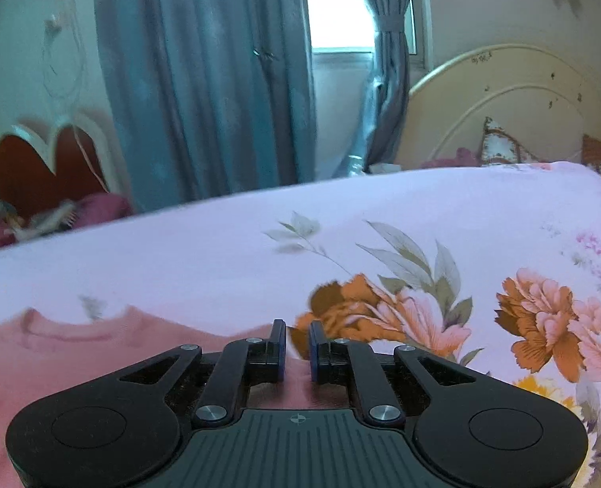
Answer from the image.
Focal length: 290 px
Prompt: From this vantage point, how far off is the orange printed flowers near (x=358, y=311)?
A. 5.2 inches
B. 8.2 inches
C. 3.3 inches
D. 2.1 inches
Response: B

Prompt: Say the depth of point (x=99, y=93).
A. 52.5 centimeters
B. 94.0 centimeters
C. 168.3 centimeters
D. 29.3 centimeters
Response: B

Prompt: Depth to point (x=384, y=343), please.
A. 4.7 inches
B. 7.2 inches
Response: B

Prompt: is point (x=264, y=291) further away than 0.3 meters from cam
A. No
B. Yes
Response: A

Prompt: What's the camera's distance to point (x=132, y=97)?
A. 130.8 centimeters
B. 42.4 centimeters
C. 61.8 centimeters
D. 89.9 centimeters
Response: D

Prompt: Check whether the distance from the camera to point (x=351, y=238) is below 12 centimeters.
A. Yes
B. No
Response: B

